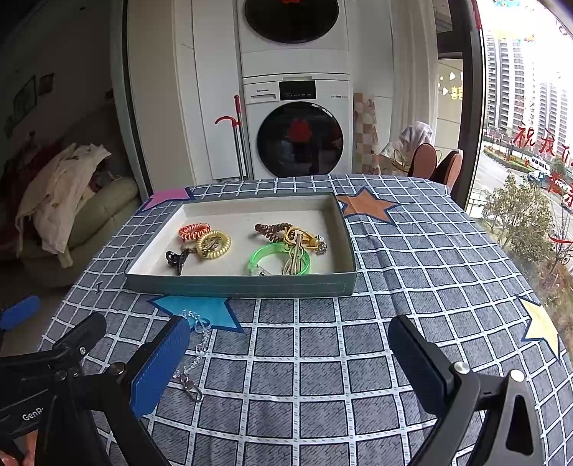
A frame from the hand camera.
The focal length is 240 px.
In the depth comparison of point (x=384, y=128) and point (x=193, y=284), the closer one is point (x=193, y=284).
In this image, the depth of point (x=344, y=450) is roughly 117 millimetres.
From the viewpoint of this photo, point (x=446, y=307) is 220 millimetres away.
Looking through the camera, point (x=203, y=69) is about 1048 millimetres away.
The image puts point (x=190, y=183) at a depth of 1117 millimetres.
